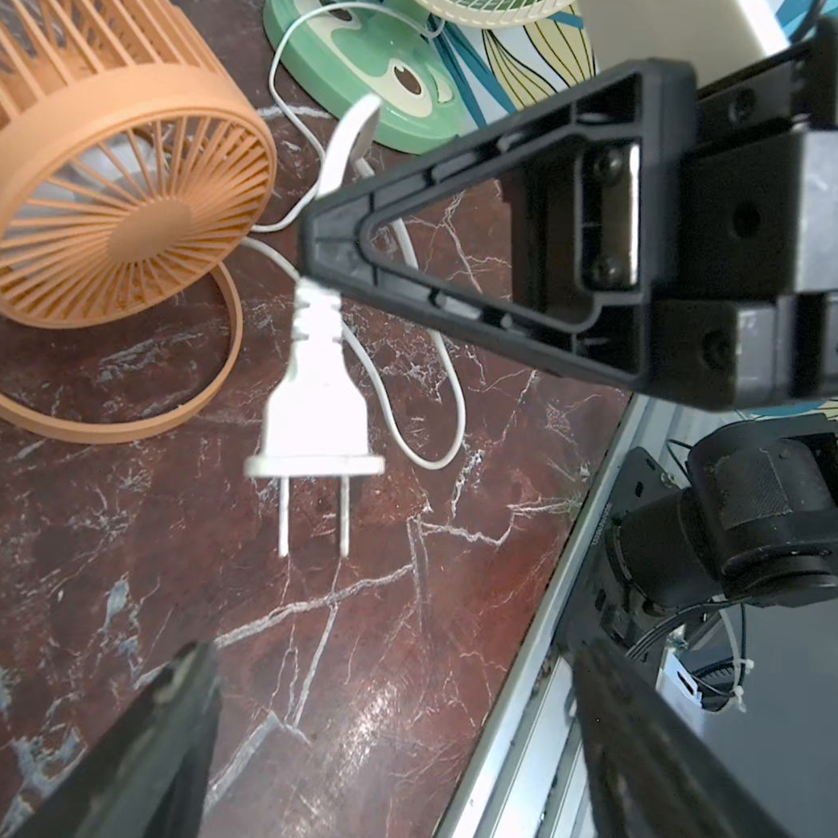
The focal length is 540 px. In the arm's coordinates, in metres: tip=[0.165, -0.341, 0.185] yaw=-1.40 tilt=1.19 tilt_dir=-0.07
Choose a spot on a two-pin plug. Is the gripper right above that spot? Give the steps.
Two-pin plug: at (314, 420)
Spot straight below the gripper: (165, 738)
Error right in the picture: about -0.019 m (measured parallel to the ground, though from here the point appears right of the landing spot)
Error up in the picture: about 0.041 m
Picture right, in the arm's axes = (cos(yaw), sin(yaw)) = (cos(-1.40), sin(-1.40)) = (0.170, -0.985)
Picture up, in the arm's axes = (-sin(yaw), cos(yaw)) = (0.985, 0.170)
Move = error right * picture right + error up * picture up = -0.019 * (0.170, -0.985) + 0.041 * (0.985, 0.170) = (0.037, 0.026) m
Target = tip + move = (0.165, -0.341) + (0.037, 0.026) = (0.202, -0.315) m
Length of the move = sqrt(0.037^2 + 0.026^2) = 0.045 m
Lined up (within 0.02 m)? 0.045 >= 0.02, so no
